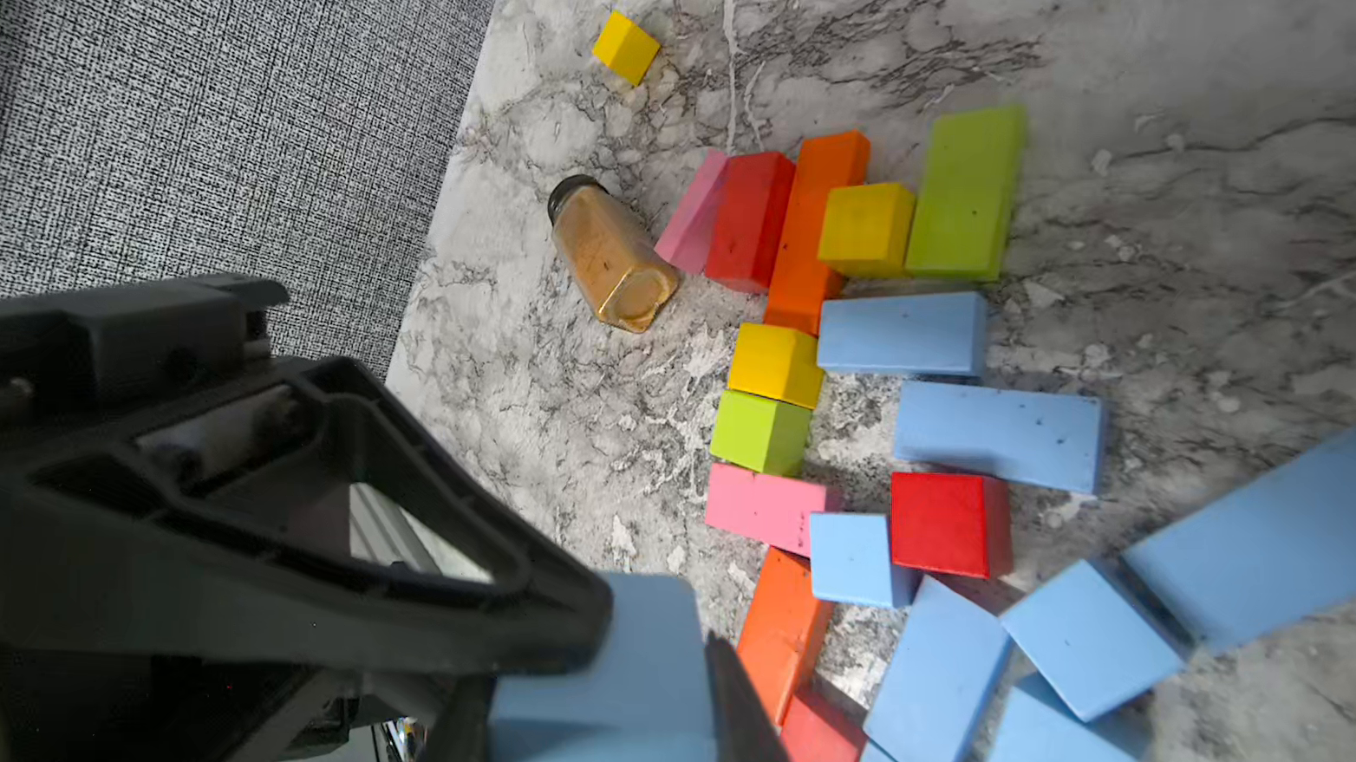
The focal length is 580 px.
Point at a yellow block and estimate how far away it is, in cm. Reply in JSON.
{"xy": [774, 361], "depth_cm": 25.9}
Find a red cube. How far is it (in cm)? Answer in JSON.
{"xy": [948, 531], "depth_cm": 19.7}
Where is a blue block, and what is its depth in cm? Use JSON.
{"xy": [1283, 553], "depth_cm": 15.1}
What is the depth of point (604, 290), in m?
0.336
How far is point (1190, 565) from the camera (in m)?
0.163
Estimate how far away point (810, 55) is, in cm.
31.4
